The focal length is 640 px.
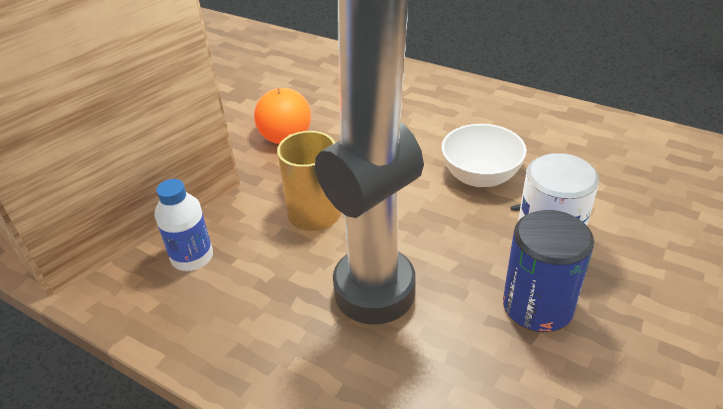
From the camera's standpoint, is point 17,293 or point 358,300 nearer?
point 358,300

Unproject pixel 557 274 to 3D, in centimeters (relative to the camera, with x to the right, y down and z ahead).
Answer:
(18.2, 6.6, 60.6)

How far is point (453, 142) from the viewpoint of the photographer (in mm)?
866

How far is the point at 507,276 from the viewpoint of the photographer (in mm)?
666

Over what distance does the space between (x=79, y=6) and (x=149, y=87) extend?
0.116 m

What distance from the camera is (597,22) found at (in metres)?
2.552

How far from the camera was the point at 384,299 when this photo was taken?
665 mm

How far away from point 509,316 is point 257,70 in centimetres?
63.2

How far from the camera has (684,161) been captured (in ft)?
2.833

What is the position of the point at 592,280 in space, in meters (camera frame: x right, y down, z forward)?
(0.255, 0.084, 0.719)

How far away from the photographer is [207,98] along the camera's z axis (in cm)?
76.0

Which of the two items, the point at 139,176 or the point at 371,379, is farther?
the point at 139,176

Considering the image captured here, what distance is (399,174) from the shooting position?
0.576 meters

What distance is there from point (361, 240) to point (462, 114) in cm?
41.0

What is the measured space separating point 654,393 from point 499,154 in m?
0.367

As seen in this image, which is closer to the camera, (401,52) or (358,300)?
(401,52)

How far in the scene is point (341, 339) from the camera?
2.208 feet
